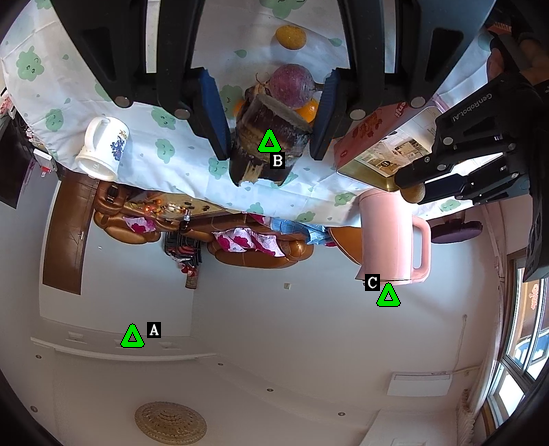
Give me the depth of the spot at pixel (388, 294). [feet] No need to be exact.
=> 7
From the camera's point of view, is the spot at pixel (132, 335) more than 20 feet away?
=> no
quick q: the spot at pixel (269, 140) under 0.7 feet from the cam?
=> yes
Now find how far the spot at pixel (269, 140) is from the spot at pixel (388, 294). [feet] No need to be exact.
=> 9
